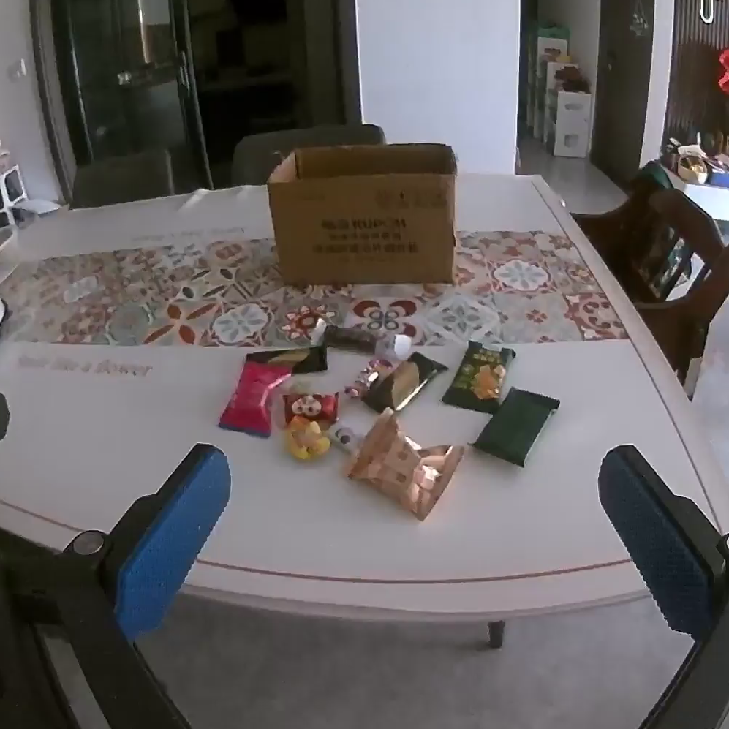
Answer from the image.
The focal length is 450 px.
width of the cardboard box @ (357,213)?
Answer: 22.3 centimeters
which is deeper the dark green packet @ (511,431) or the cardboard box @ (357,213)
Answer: the cardboard box
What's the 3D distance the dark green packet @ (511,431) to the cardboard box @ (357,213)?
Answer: 30.7 centimeters
